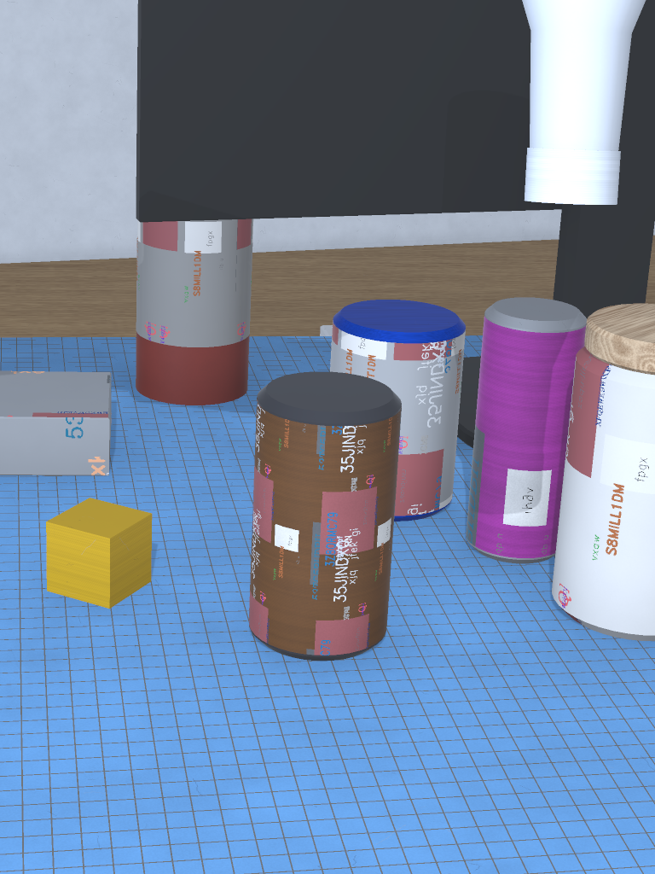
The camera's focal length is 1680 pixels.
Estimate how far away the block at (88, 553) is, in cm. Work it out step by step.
Physical size ≈ 5.2 cm
Edge pixels: (46, 553), (151, 553)
Apparent size = 151 - 46 = 105 px
Depth = focal length * physical size / apparent size = 1680 * 5.2 / 105 = 83.2 cm
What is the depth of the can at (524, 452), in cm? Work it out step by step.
Physical size ≈ 14.0 cm
Edge pixels: (515, 563), (537, 297)
Apparent size = sqrt((537 - 515)^2 + (563 - 297)^2) = 267 px
Depth = focal length * physical size / apparent size = 1680 * 14.0 / 267 = 88.1 cm
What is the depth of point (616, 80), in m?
0.529
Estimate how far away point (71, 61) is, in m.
4.064
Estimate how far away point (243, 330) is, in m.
1.115
